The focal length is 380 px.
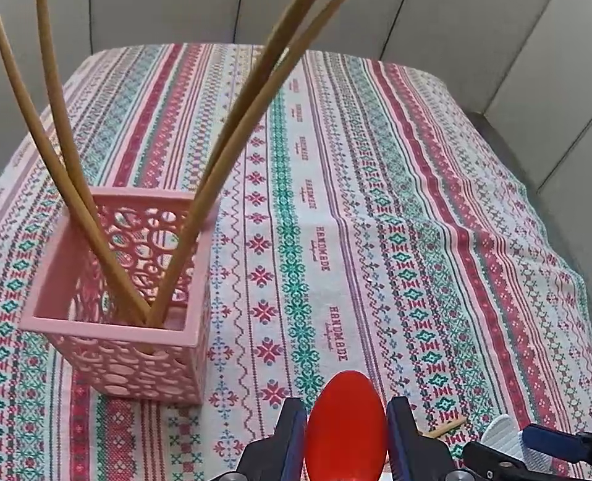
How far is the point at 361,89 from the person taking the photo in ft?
1.67

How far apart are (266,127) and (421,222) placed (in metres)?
0.20

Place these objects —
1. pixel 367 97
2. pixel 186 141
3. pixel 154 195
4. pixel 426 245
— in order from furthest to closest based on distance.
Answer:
1. pixel 367 97
2. pixel 186 141
3. pixel 426 245
4. pixel 154 195

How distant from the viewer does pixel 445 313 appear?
0.28 meters

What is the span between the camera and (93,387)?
7.46 inches

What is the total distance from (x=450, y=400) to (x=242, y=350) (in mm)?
149

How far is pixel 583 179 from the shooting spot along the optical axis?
72.1 cm

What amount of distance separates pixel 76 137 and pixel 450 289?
0.41 meters

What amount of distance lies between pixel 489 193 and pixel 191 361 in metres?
0.39

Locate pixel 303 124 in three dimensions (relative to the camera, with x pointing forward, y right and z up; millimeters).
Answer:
(422, 5, 133)

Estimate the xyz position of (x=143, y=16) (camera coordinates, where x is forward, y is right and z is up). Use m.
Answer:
(0.818, -0.412, 0.604)

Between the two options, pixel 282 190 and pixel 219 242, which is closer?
pixel 219 242

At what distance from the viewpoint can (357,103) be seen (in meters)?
0.48

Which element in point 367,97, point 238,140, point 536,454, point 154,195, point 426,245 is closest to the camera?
point 238,140

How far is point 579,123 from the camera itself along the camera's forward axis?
72.5cm

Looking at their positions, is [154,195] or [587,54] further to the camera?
[587,54]

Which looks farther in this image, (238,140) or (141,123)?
(141,123)

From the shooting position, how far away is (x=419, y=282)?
295 mm

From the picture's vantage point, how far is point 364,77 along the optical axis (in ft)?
1.77

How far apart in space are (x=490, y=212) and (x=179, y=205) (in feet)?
1.11

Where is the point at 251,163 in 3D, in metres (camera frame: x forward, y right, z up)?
(0.362, -0.043, 0.075)

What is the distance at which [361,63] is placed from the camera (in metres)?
0.57

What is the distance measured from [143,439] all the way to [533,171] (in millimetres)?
1082
